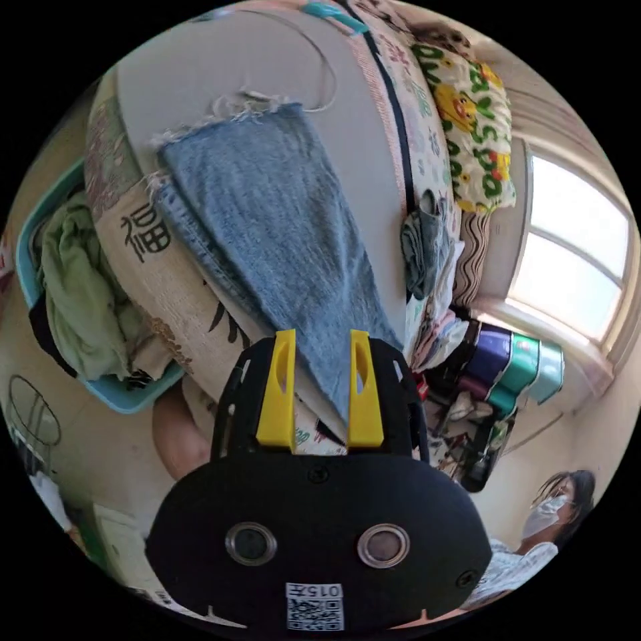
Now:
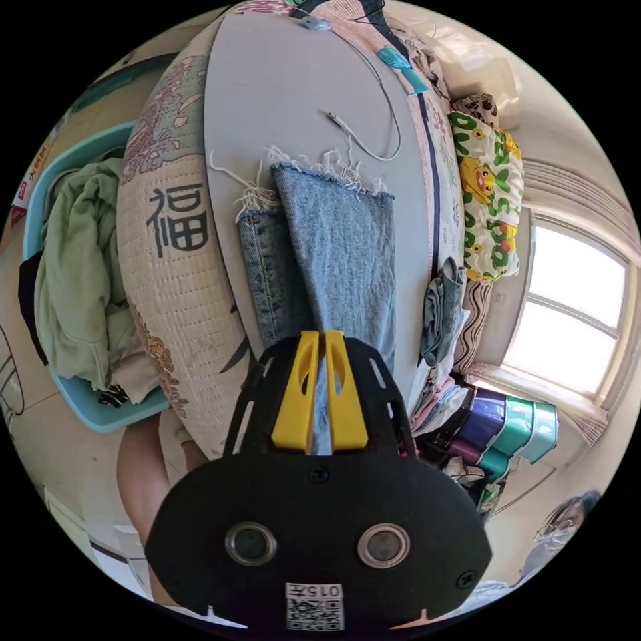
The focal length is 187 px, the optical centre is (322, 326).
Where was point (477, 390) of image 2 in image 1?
[481, 324]
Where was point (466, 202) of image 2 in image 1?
[446, 130]
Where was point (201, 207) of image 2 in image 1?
[158, 217]
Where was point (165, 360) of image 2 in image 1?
[167, 333]
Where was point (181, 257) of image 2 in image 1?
[157, 257]
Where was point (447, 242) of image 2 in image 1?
[426, 173]
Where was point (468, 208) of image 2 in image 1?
[449, 136]
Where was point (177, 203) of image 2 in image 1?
[141, 221]
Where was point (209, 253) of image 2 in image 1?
[175, 247]
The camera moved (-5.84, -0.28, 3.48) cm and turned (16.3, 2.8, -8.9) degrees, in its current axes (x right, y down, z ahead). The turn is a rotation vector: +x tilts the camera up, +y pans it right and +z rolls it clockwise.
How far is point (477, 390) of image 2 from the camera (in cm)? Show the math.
Match in image 1: (481, 324)
Lens distortion: too large to triangulate
Depth ≈ 129.6 cm
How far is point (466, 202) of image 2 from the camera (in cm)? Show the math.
Match in image 1: (446, 130)
Lens distortion: too large to triangulate
Depth ≈ 61.5 cm
